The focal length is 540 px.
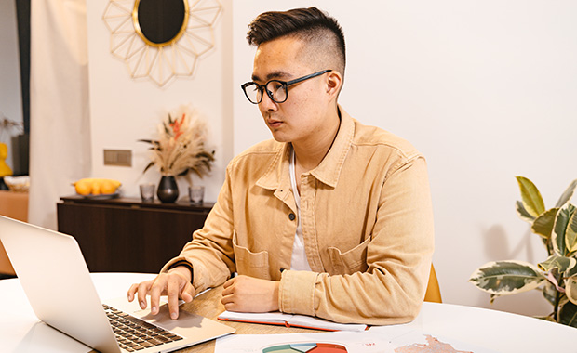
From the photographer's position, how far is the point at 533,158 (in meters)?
2.36

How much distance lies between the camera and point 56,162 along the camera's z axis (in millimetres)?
3863

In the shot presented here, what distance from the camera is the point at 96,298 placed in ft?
3.01

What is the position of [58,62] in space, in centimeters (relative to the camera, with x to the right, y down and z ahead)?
(-164, -81, 387)

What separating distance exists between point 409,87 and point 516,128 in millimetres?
499

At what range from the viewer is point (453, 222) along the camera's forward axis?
98.7 inches

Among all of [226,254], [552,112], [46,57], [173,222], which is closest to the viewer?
[226,254]

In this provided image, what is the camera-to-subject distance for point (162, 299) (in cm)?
136

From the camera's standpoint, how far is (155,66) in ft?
11.3

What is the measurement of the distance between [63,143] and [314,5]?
86.8 inches

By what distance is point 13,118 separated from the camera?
4574mm

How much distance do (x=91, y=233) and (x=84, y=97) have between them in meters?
1.16

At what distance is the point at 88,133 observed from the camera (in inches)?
158

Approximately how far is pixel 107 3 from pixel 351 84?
1888 millimetres

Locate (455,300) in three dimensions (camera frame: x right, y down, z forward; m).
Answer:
(0.78, 0.58, 2.54)

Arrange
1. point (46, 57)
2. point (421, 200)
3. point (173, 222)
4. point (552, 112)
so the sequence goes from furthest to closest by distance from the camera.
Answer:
point (46, 57), point (173, 222), point (552, 112), point (421, 200)

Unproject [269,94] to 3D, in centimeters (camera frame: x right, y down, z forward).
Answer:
(-5, -22, 145)

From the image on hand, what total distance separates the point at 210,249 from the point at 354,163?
49 cm

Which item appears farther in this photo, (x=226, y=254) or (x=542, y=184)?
(x=542, y=184)

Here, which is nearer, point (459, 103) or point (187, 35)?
point (459, 103)

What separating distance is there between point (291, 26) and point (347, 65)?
119cm

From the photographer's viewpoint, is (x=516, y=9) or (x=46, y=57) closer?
(x=516, y=9)

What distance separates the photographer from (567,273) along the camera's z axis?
6.68 ft
